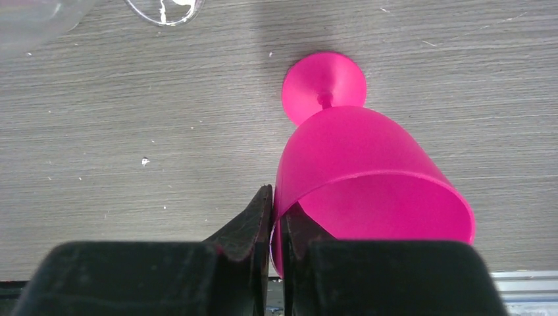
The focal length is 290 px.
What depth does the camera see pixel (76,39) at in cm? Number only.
23.7

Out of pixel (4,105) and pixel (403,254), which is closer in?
pixel (403,254)

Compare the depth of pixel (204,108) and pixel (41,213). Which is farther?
pixel (41,213)

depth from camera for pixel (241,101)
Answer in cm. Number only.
26.1

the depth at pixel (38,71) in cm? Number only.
25.1

